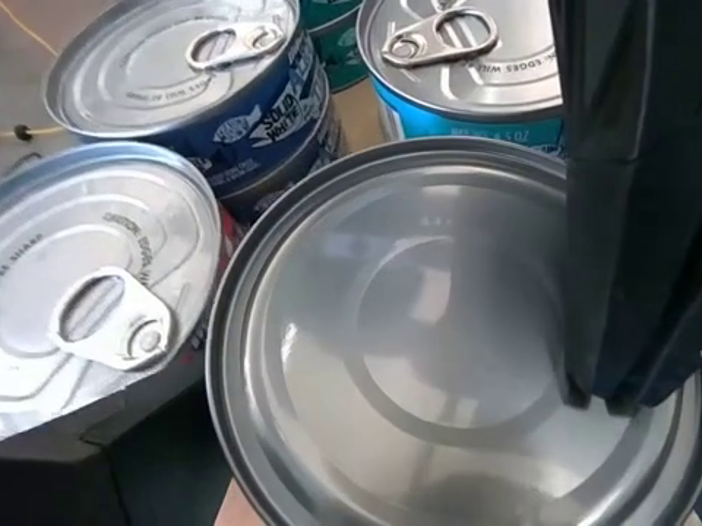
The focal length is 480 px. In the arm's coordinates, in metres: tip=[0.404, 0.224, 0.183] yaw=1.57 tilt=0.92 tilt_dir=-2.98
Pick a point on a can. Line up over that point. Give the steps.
Can: pixel (397, 422)
Going straight down, the gripper lands at: (450, 350)
Offset right in the picture ~ -0.008 m
Offset up in the picture ~ -0.020 m
Picture right, in the arm's axes = (cos(yaw), sin(yaw)) = (cos(1.57), sin(1.57)) = (0.001, 1.000)
Picture up, in the arm's axes = (-sin(yaw), cos(yaw)) = (-1.000, 0.001)
Move = offset right * picture right + offset up * picture up = -0.008 * (0.001, 1.000) + (-0.020) * (-1.000, 0.001) = (0.020, -0.008) m
Goal = tip + move = (0.404, 0.224) + (0.020, -0.008) = (0.424, 0.216) m
Distance to move = sqrt(0.020**2 + (-0.008)**2) = 0.022 m
Lined up to begin with (within 0.02 m)? 0.022 >= 0.02, so no
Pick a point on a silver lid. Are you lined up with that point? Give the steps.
Silver lid: pixel (141, 73)
Going straight down, the gripper lands at: (450, 350)
Offset right in the picture ~ -0.087 m
Offset up in the picture ~ 0.085 m
Picture right, in the arm's axes = (cos(yaw), sin(yaw)) = (cos(1.57), sin(1.57)) = (0.001, 1.000)
Picture up, in the arm's axes = (-sin(yaw), cos(yaw)) = (-1.000, 0.001)
Move = offset right * picture right + offset up * picture up = -0.087 * (0.001, 1.000) + 0.085 * (-1.000, 0.001) = (-0.085, -0.087) m
Goal = tip + move = (0.404, 0.224) + (-0.085, -0.087) = (0.319, 0.137) m
Distance to move = sqrt((-0.085)**2 + (-0.087)**2) = 0.122 m
Lined up (within 0.02 m)? 0.122 >= 0.02, so no
